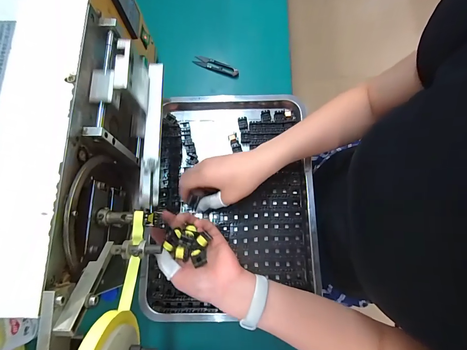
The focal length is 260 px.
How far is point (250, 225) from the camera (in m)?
0.46
